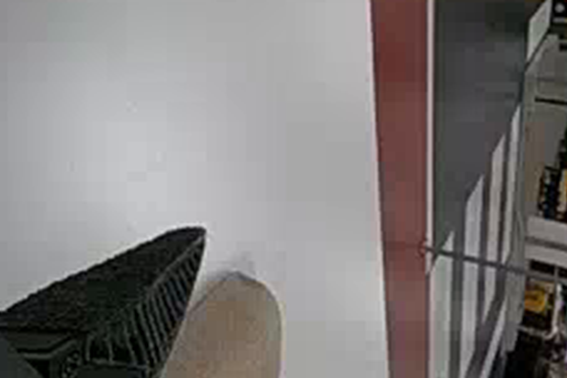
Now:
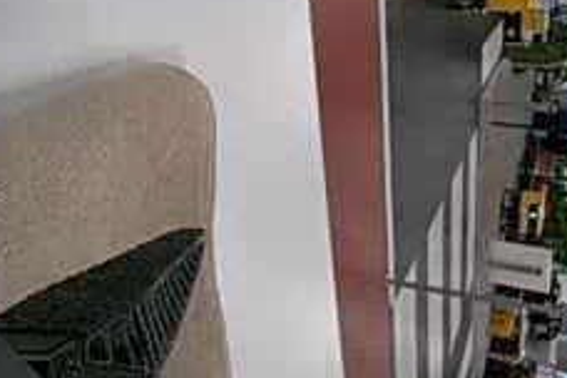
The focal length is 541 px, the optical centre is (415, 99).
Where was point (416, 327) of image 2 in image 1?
[451, 294]
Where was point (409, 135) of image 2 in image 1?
[452, 106]
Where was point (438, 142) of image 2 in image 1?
[481, 116]
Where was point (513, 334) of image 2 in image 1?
[546, 310]
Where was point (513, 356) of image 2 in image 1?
[545, 332]
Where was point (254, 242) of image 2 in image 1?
[312, 187]
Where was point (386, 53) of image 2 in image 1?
[433, 23]
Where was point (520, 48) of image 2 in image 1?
out of view
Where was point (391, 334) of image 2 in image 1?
[426, 300]
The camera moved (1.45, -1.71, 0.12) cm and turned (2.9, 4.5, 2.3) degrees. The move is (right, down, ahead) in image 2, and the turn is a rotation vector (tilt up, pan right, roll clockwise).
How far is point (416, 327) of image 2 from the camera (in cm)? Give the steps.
Match in image 1: (451, 294)
Lens distortion: small
Corrected for the turn = (451, 294) rotated by (-2.9, -4.5, -2.3) degrees = (417, 324)
Shift in y = 324 - 327 = -3 px, too small to triangulate
Depth ≈ 451.8 cm
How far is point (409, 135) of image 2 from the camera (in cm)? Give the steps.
Match in image 1: (452, 106)
Lens distortion: small
Corrected for the turn = (452, 106) rotated by (-2.9, -4.5, -2.3) degrees = (410, 133)
Shift in y = 133 - 135 = -2 px, too small to triangulate
Depth ≈ 403.1 cm
